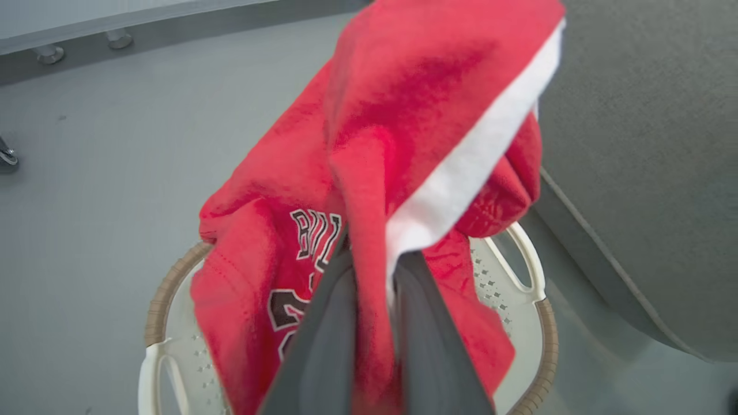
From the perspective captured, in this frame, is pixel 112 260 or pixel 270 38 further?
pixel 270 38

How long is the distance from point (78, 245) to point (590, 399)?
68.8 cm

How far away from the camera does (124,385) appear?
28.1 cm

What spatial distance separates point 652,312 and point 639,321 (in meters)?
0.043

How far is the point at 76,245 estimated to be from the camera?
32.3cm

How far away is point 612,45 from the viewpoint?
9.64 inches

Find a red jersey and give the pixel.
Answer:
(415, 104)

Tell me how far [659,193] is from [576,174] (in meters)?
0.076

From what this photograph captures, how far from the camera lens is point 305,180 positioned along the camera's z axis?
0.393 feet

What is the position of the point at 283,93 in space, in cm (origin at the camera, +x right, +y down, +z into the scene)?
(-14.5, -17.2, 46.9)

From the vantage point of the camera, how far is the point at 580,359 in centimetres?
38.2

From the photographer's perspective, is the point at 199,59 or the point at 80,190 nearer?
the point at 80,190

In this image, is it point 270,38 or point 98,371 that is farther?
point 270,38

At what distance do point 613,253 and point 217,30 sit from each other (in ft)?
2.260

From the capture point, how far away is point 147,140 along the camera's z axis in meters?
0.392

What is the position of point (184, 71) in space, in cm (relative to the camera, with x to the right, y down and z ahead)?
(-30.4, -20.5, 45.0)

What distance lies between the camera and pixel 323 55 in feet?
1.704

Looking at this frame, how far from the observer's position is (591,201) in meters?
0.313
